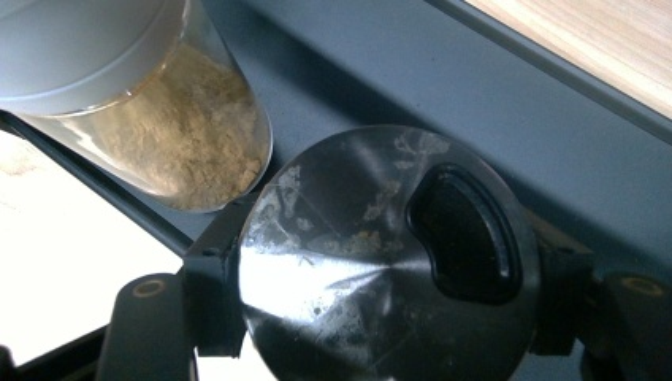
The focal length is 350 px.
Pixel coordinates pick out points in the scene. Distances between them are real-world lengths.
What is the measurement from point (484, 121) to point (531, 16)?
8.8cm

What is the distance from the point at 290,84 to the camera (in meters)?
0.204

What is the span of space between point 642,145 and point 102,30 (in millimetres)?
265

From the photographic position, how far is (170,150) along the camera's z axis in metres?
0.125

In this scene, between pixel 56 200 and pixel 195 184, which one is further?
pixel 56 200

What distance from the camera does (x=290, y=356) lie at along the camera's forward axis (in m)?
0.064

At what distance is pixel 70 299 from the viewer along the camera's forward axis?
191 mm

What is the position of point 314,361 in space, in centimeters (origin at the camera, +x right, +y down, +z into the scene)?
(-0.4, 3.1, 6.4)

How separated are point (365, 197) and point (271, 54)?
168mm

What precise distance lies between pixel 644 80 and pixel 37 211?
38.2cm

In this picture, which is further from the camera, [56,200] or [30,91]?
[56,200]

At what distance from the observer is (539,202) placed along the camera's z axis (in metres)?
0.193

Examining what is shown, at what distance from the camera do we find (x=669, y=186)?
19.6 cm

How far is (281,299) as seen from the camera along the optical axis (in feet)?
0.214

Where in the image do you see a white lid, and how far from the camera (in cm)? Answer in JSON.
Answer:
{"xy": [80, 48], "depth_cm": 7.7}

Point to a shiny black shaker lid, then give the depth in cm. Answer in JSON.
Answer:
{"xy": [381, 254], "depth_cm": 6.6}

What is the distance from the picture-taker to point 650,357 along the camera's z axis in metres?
0.051

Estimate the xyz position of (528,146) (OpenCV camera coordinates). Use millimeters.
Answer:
(113, -26, 200)

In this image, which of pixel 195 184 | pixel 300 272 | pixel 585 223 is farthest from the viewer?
pixel 585 223
